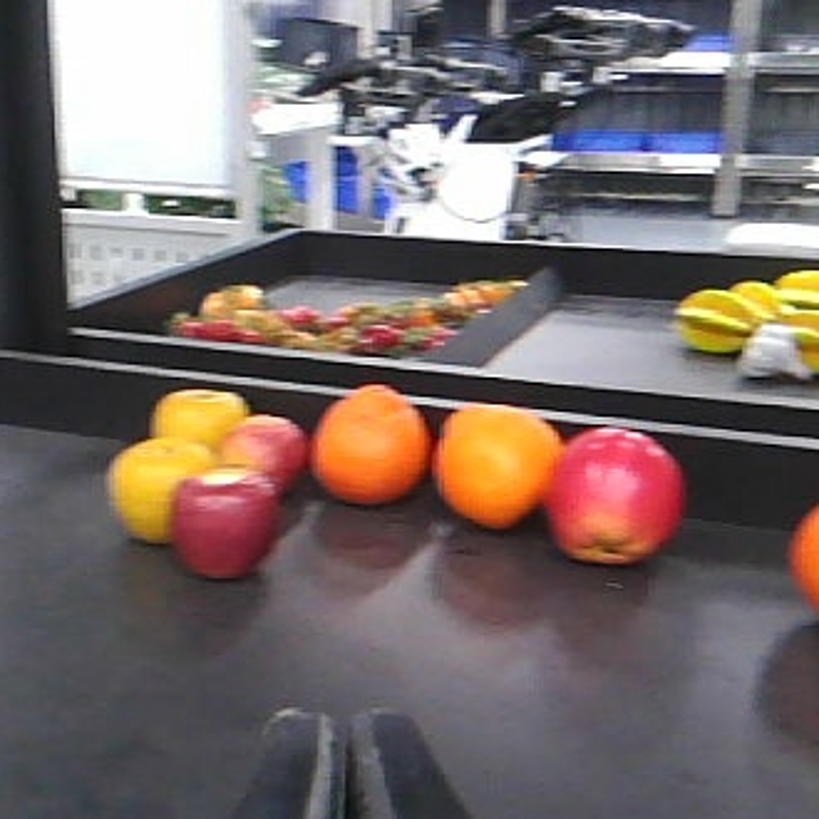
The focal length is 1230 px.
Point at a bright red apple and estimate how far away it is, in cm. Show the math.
Position in the image: (619, 487)
Endpoints: (547, 495), (683, 495)
Size in pixels = 683 - 547 = 136 px
Real size ≈ 9.4 cm
Distance from the camera = focal length * real size / size in pixels = 1230 * 9.4 / 136 = 85.0 cm
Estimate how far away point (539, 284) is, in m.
1.663
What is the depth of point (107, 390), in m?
1.150
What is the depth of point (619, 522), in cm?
84.8
